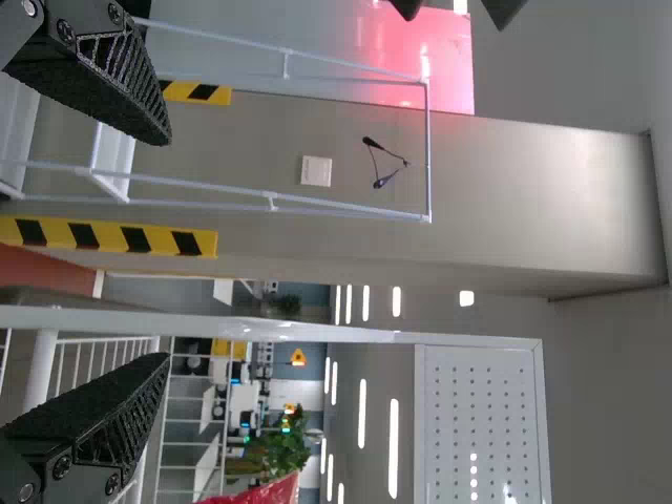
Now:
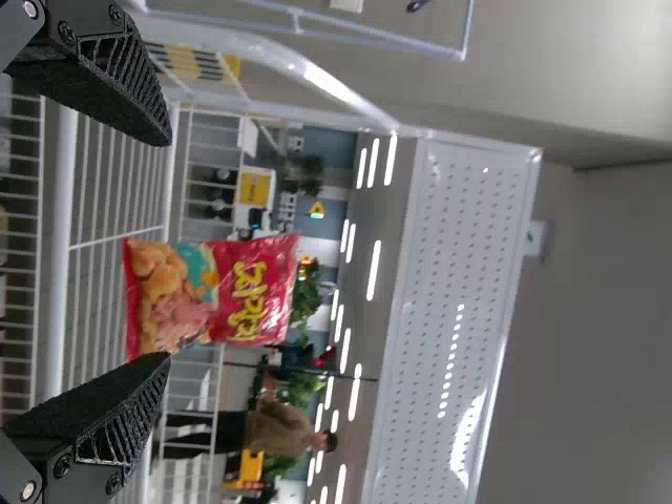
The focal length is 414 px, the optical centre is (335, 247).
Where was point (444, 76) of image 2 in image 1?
[413, 234]
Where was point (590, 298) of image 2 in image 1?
[601, 437]
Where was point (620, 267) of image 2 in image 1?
[622, 399]
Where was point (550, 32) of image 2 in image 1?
[501, 188]
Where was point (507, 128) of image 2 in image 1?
[480, 273]
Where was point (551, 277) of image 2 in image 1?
[553, 414]
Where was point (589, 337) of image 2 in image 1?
[614, 484]
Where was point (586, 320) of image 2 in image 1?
[604, 463]
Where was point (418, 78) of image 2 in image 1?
[389, 238]
